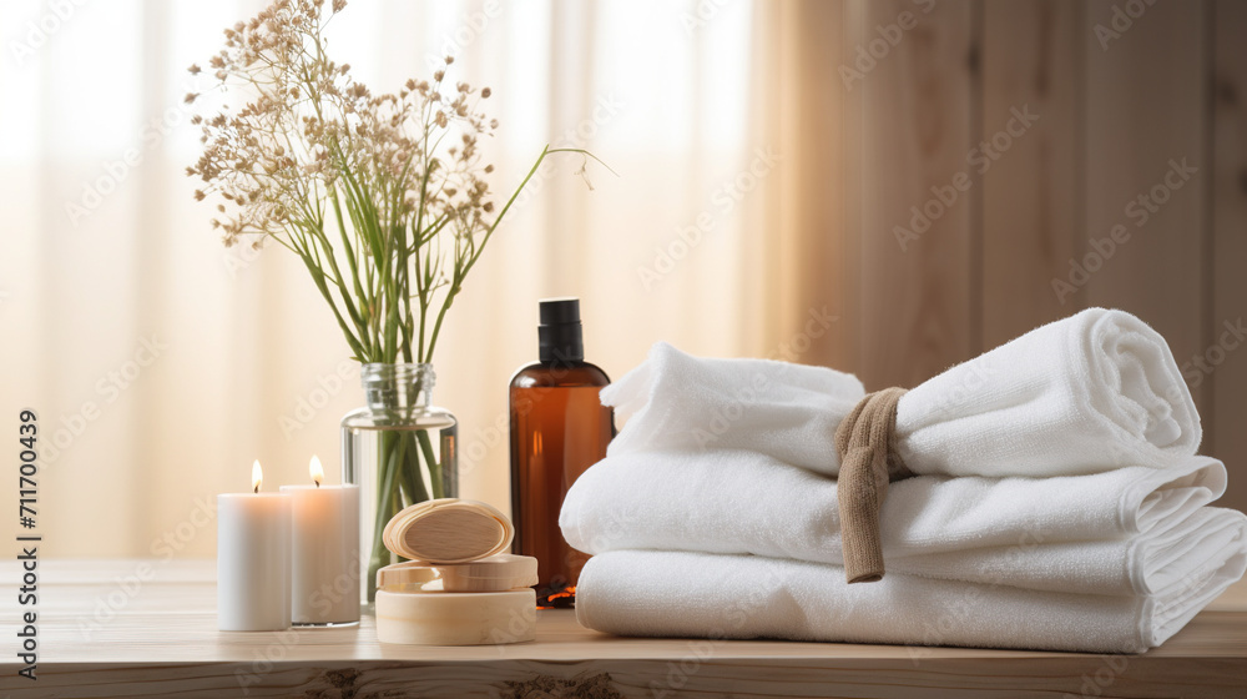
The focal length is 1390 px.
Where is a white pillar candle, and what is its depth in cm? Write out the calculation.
Location: (253, 559)
Edges: (252, 630), (257, 461)
Size in pixels = sqrt((257 - 252)^2 + (630 - 461)^2) = 169 px
True size ≈ 10.1 cm
Distance = focal length * true size / size in pixels = 1390 * 10.1 / 169 = 83.1 cm
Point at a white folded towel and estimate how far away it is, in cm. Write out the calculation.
Location: (918, 521)
Edges: (564, 501), (1242, 536)
Size in pixels = sqrt((1242 - 564)^2 + (536 - 501)^2) = 679 px
True size ≈ 36.7 cm
Distance = focal length * true size / size in pixels = 1390 * 36.7 / 679 = 75.1 cm
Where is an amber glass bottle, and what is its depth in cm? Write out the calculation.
Location: (554, 443)
Edges: (544, 606), (564, 298)
Size in pixels = sqrt((564 - 544)^2 + (606 - 298)^2) = 309 px
True size ≈ 21.0 cm
Distance = focal length * true size / size in pixels = 1390 * 21.0 / 309 = 94.5 cm
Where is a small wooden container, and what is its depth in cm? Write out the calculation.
Location: (454, 578)
Edges: (385, 547), (536, 606)
Size in pixels = sqrt((536 - 385)^2 + (606 - 547)^2) = 162 px
True size ≈ 9.1 cm
Distance = focal length * true size / size in pixels = 1390 * 9.1 / 162 = 78.1 cm
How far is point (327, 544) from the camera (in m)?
0.86
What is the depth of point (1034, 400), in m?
0.73
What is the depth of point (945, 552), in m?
0.74
